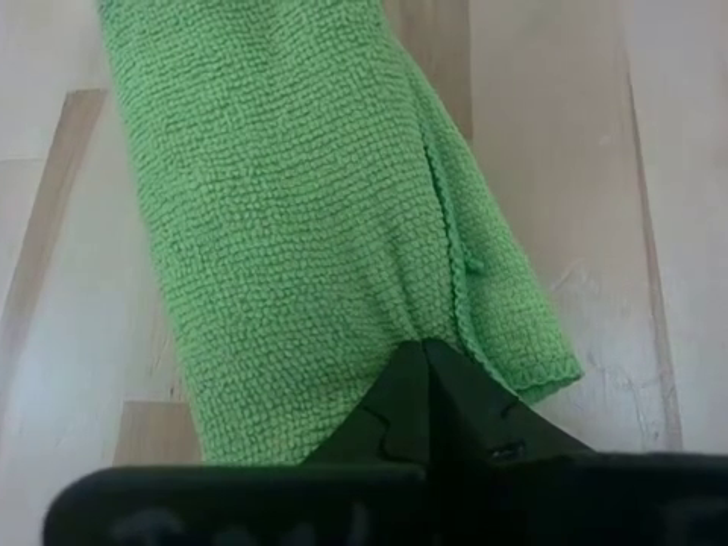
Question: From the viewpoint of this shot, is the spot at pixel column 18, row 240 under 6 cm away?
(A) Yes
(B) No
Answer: B

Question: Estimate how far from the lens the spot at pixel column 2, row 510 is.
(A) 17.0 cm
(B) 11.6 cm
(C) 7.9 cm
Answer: B

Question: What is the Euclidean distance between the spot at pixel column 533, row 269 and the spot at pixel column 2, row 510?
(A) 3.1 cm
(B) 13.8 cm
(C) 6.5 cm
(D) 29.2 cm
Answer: B

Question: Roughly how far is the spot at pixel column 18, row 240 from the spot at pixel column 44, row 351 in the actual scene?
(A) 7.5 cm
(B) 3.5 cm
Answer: B

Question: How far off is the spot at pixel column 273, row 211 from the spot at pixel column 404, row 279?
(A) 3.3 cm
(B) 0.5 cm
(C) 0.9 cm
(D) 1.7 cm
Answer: A

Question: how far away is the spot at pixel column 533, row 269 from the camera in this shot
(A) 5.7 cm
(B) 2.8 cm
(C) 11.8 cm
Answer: C

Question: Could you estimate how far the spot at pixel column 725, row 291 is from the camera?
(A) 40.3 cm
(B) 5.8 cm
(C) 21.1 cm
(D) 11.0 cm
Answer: D

